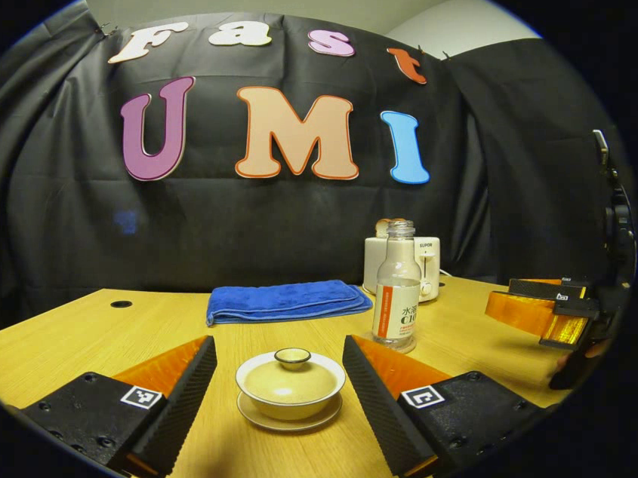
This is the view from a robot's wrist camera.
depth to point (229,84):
0.525 metres
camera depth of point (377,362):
0.114 metres
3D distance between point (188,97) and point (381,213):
0.675 metres
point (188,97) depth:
0.489 metres
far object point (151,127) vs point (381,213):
point (381,213)
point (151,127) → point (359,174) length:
0.598 metres
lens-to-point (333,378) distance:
0.147 metres
